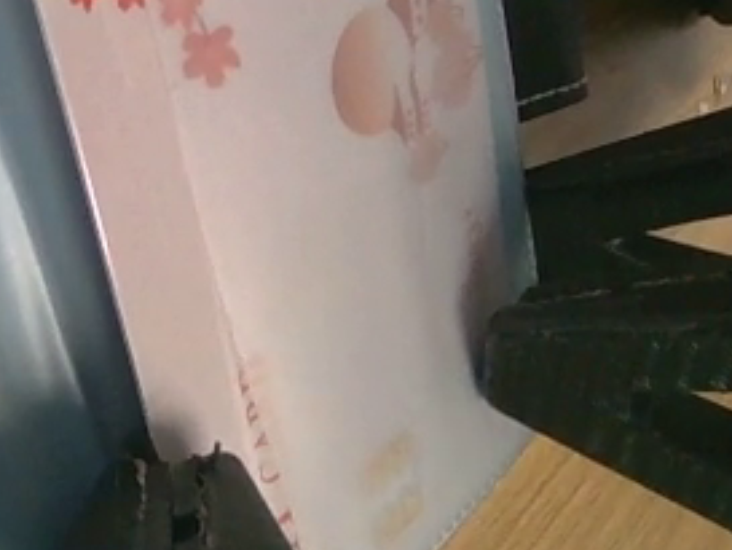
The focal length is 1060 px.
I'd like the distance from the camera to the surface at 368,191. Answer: I'd estimate 4.3 inches.
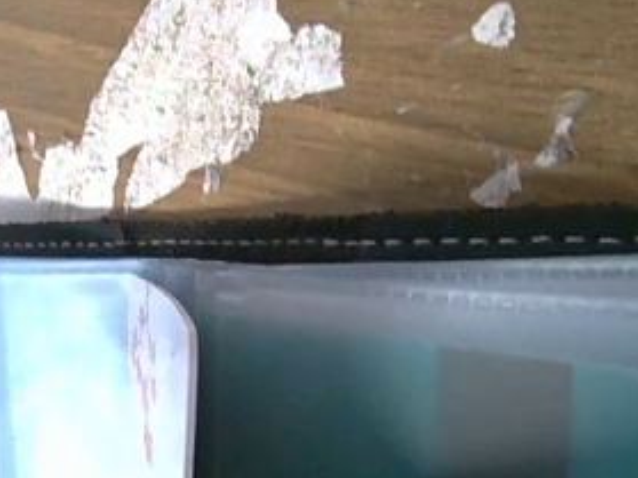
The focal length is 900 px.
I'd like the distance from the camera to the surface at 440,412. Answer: I'd estimate 3.4 inches.
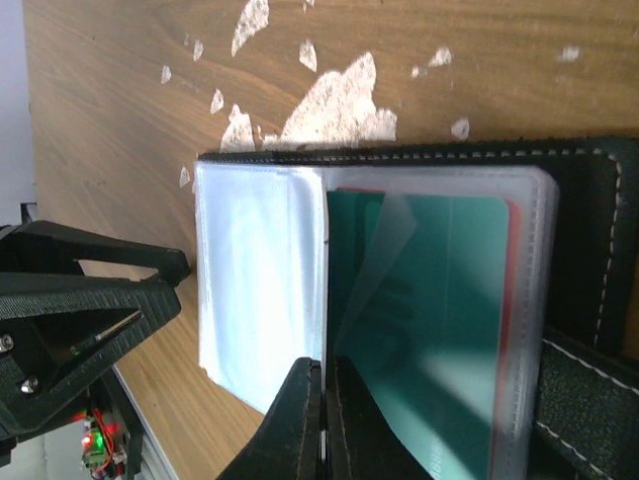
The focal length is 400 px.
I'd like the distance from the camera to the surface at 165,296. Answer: I'd estimate 6.6 inches.
